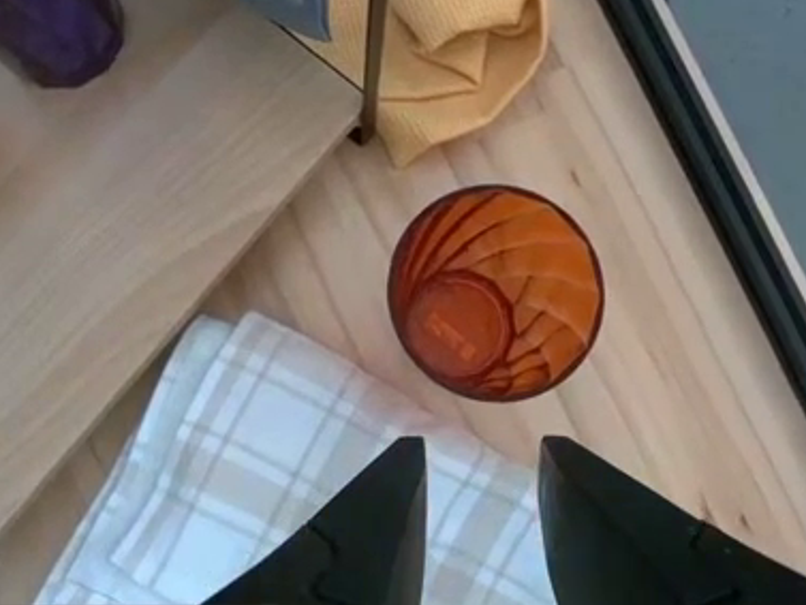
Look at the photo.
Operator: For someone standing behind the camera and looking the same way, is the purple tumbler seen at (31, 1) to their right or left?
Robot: left
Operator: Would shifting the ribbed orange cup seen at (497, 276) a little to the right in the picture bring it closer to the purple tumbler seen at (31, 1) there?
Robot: no
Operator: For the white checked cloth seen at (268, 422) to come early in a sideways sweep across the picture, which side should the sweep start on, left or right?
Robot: left
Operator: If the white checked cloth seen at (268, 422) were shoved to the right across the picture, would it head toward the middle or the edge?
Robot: the middle
